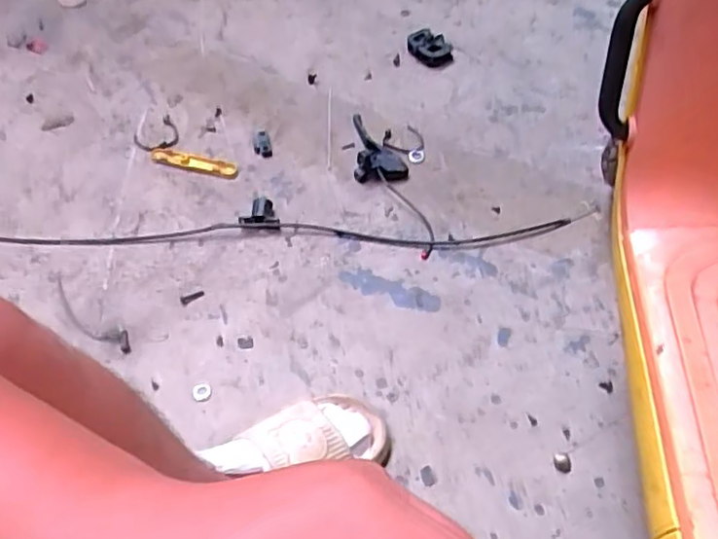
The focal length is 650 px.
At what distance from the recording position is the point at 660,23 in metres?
0.553

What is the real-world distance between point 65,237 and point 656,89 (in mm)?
851

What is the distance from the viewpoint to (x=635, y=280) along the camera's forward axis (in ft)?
1.955

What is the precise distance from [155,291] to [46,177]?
29.9cm

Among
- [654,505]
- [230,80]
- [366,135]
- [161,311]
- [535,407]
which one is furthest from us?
[230,80]

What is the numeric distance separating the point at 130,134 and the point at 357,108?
1.242 ft

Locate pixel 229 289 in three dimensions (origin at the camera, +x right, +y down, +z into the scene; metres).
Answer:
(-0.187, 0.029, 0.930)

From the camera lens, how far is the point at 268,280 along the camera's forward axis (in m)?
0.935

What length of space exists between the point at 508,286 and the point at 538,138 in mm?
301

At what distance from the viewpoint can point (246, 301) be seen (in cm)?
91.7

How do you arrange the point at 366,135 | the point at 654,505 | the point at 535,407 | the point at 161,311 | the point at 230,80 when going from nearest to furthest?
the point at 654,505 → the point at 535,407 → the point at 161,311 → the point at 366,135 → the point at 230,80

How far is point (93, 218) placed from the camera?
1.022 meters

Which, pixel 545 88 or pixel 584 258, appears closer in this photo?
pixel 584 258

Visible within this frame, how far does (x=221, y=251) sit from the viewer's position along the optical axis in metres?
0.960

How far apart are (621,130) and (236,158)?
65.9 cm

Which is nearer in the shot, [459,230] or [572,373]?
[572,373]

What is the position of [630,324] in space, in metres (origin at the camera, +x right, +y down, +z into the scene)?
(0.249, 0.050, 0.591)

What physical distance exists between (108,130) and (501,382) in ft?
2.518

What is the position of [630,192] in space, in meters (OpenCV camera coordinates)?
(0.267, -0.076, 0.636)

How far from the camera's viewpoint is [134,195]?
3.405 ft

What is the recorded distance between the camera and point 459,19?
4.158ft

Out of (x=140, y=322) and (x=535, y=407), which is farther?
(x=140, y=322)

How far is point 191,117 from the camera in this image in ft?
3.727
